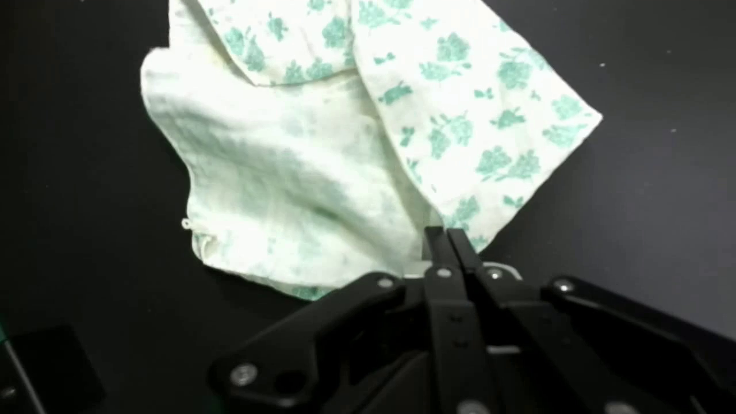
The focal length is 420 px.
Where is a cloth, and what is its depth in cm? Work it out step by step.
Location: (366, 119)
Endpoints: (176, 149), (573, 149)
Span in pixels = 573 − 176 = 397 px
True span ≈ 18.8 cm
Distance from the camera = focal length × true span ÷ span in pixels = 420 × 18.8 ÷ 397 = 19.9 cm
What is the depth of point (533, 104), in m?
0.183
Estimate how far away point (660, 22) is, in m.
0.204
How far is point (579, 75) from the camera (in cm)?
20.7
